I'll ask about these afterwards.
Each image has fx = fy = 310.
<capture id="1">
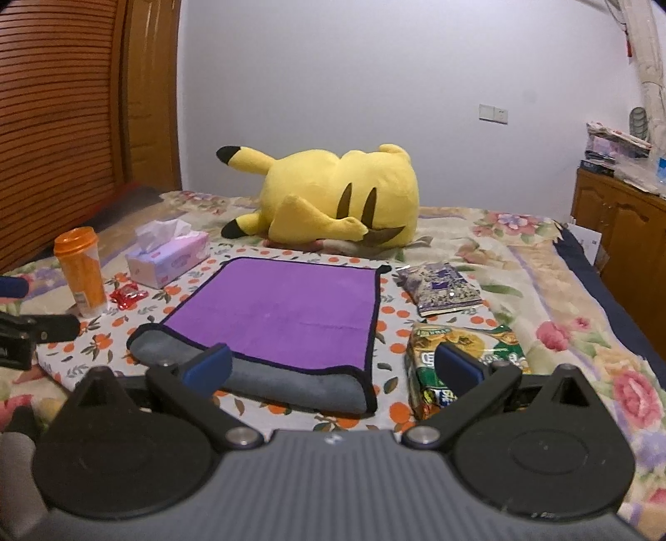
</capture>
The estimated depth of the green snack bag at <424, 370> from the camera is 0.29 m.
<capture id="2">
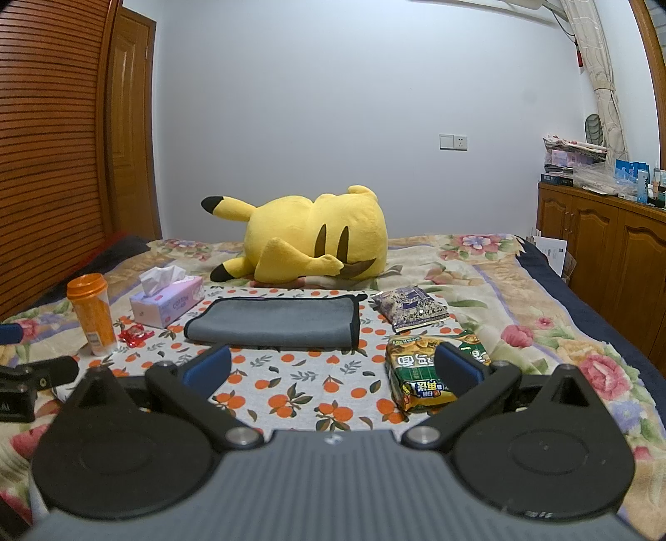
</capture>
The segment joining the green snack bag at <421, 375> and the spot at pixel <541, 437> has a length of 0.32 m.
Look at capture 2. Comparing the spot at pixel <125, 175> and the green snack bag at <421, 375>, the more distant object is the spot at pixel <125, 175>.
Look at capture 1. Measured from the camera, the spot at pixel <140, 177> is 1.54 m away.
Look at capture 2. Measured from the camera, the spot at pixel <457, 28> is 1.35 m away.
